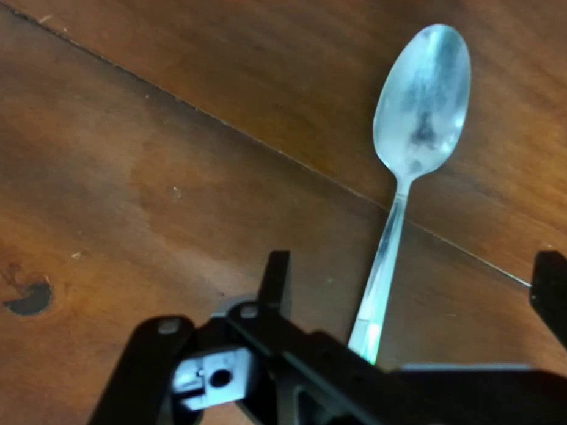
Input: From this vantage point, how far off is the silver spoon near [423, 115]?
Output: 17.2cm
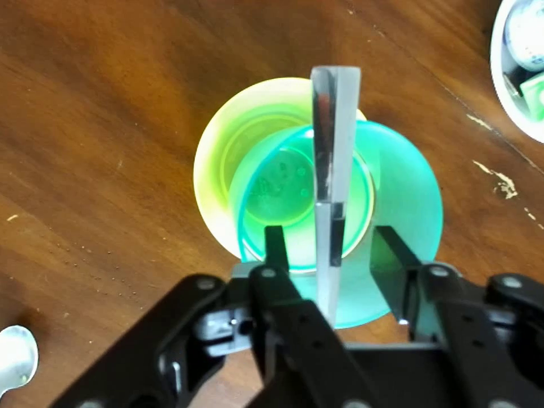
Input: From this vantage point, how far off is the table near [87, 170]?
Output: 28.2cm
